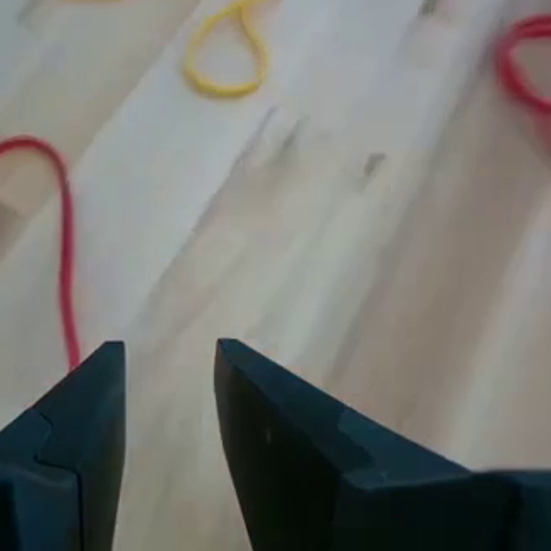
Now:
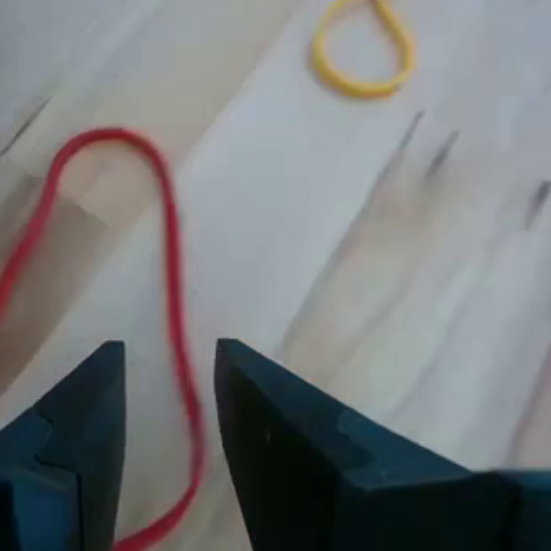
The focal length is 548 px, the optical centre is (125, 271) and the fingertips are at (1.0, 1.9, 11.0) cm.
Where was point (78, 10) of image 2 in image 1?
out of view
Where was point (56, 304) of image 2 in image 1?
out of view
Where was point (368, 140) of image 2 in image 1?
[228, 132]
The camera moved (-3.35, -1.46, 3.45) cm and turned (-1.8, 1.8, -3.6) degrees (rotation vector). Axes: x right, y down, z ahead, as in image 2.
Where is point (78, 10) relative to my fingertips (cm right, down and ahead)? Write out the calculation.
In image 1: out of view, so can't triangulate
Estimated depth ≈ 16.0 cm
Right of the camera = (x - centre x) × depth / focal length = (78 - 125) × 16.0 / 548 = -1.4 cm
Down from the camera = (y - centre y) × depth / focal length = (10 - 271) × 16.0 / 548 = -7.6 cm
From the fingertips = (right, down, depth) - fingertips = (-1.4, -7.6, 16.0) - (1.0, 1.9, 11.0) = (-2.4, -9.5, 5.0) cm
Between the fingers? no
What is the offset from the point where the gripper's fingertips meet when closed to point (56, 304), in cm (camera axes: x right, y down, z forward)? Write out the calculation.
In image 1: out of view, so can't triangulate
Estimated depth ≈ 12.9 cm
Right of the camera = (x - centre x) × depth / focal length = (56 - 125) × 12.9 / 548 = -1.6 cm
Down from the camera = (y - centre y) × depth / focal length = (304 - 271) × 12.9 / 548 = 0.8 cm
From the fingertips = (right, down, depth) - fingertips = (-1.6, 0.8, 12.9) - (1.0, 1.9, 11.0) = (-2.6, -1.1, 1.9) cm
Between the fingers? no
